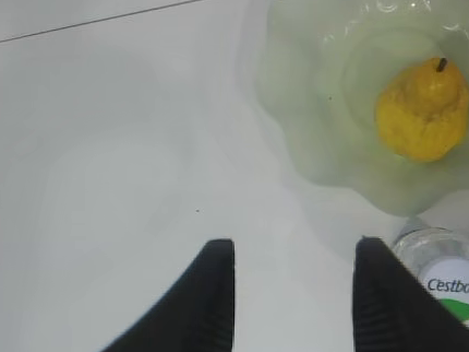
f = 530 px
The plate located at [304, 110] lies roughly 30.8 centimeters from the fingertips.
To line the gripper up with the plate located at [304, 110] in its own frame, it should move 1.3 centimeters to the right and 6.0 centimeters down.
